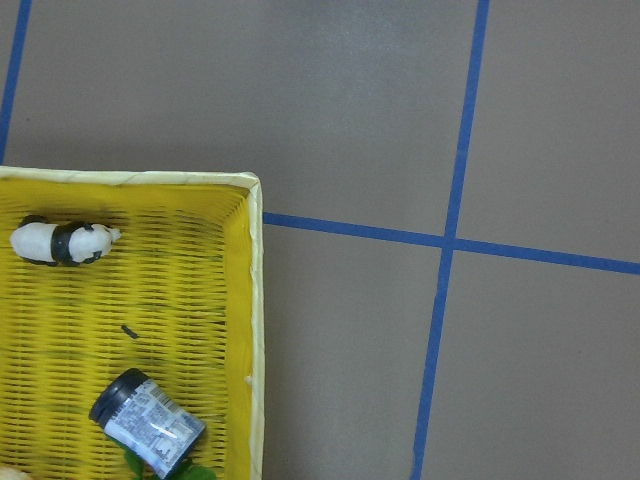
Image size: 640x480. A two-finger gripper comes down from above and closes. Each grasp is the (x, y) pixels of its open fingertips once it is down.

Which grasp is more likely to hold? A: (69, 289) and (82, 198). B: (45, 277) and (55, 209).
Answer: B

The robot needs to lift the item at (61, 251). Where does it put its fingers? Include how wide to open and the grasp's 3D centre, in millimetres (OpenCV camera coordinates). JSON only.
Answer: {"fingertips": [[74, 278], [75, 211]], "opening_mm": 55, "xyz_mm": [-200, 5, 376]}

